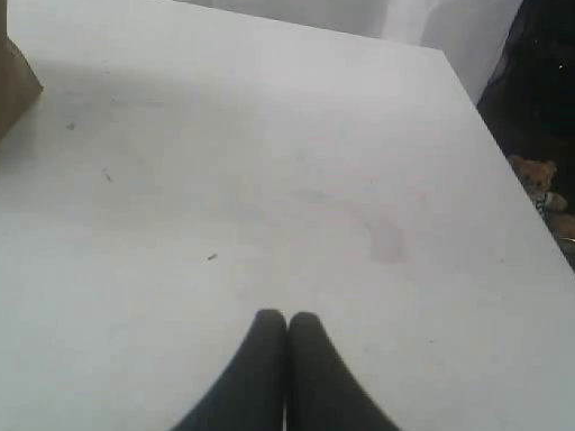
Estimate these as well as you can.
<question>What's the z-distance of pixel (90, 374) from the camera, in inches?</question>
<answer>roughly 10.4in</answer>
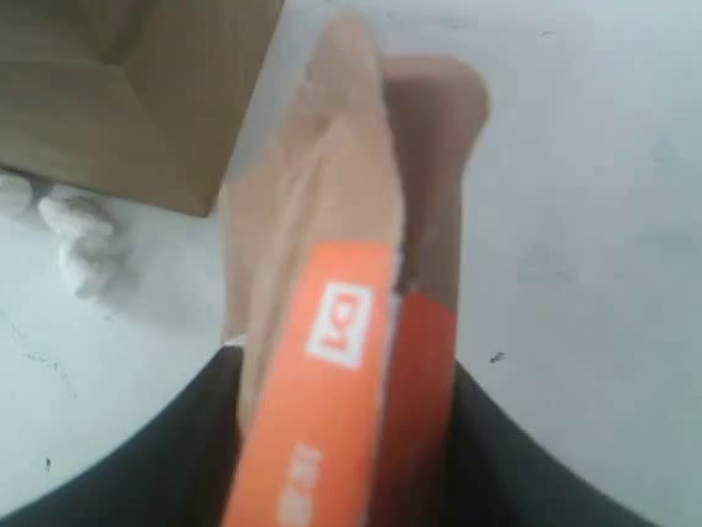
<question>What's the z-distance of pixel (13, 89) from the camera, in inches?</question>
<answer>roughly 7.5in</answer>
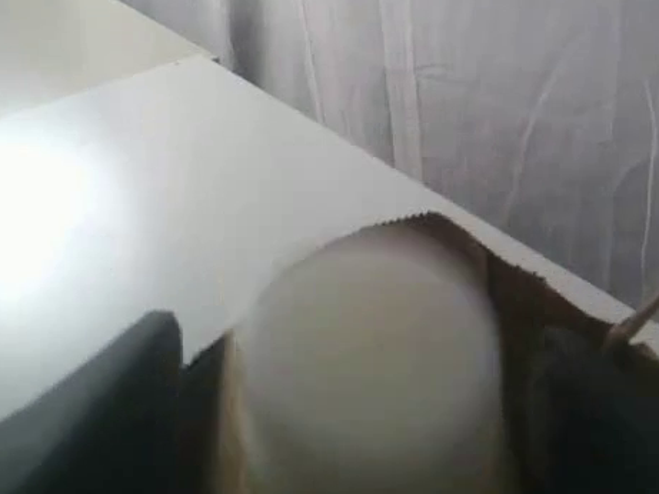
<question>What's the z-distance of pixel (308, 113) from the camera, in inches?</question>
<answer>roughly 45.8in</answer>
